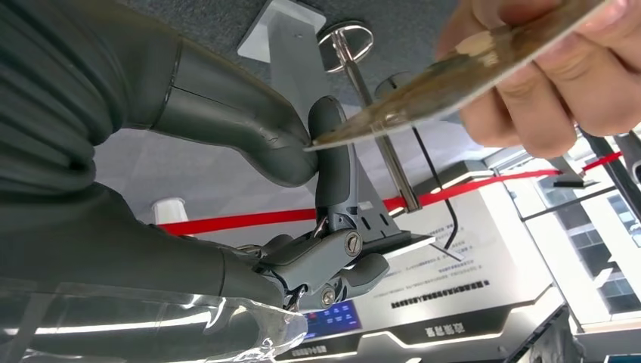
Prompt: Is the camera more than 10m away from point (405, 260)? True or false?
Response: false

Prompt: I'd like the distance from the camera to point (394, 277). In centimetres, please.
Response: Roughly 668.5cm.

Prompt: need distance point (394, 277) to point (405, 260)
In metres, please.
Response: Close to 0.500m.

